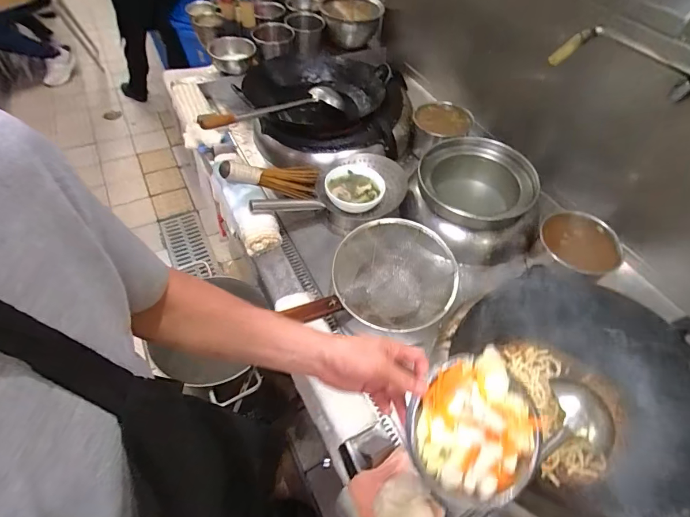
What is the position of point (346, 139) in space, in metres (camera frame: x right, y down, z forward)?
(0.005, -0.358, 1.171)

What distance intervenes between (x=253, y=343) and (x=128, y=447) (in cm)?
19.8

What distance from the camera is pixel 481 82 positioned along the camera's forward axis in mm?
1475

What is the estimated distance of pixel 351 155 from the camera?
117.3cm

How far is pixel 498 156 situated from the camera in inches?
43.87

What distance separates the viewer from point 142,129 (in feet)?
8.078

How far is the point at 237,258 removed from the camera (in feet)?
6.133

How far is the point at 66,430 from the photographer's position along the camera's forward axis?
9.43 inches

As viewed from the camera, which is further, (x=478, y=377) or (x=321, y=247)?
(x=321, y=247)

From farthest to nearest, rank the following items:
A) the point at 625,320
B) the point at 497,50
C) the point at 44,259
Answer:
the point at 497,50, the point at 625,320, the point at 44,259

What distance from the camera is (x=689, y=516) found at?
573mm

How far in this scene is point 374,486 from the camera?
2.125 feet

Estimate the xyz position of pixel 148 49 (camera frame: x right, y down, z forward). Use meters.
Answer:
(-1.197, -1.276, 2.369)

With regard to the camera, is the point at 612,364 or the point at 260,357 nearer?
the point at 260,357

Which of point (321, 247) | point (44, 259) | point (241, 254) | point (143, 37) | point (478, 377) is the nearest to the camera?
point (44, 259)

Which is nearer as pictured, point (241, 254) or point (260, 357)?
point (260, 357)

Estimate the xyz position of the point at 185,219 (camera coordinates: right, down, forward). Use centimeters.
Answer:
(-82.9, -20.3, 202.8)

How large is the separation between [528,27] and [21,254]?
1.383 metres

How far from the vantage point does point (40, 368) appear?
0.226m

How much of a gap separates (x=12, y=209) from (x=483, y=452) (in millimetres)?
505

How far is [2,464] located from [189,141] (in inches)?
41.89

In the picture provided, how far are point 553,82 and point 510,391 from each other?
3.904 ft

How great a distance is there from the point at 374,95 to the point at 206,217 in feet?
3.698
